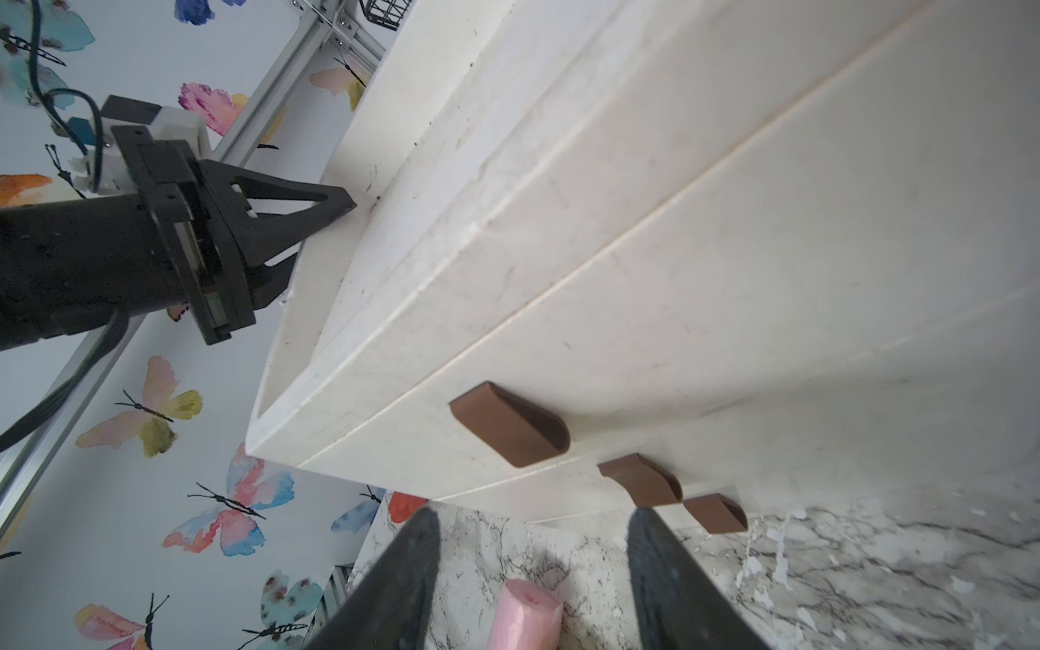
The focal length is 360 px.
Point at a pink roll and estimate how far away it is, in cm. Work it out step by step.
Position in the image: (524, 616)
Endpoints: (495, 613), (562, 623)
Size in pixels = √((562 - 495)² + (623 - 613)²) = 68 px
True size ≈ 5.1 cm
Distance = focal length · true size / size in pixels = 360 · 5.1 / 68 = 27.0 cm
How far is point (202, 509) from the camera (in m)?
0.51
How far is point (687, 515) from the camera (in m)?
0.22
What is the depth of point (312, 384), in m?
0.12
